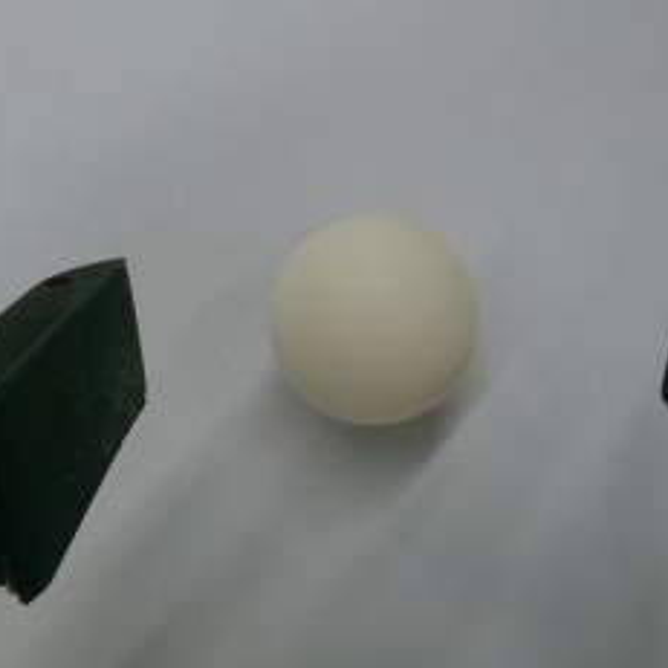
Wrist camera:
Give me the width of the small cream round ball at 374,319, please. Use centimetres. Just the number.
3.8
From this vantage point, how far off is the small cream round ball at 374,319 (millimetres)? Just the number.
107
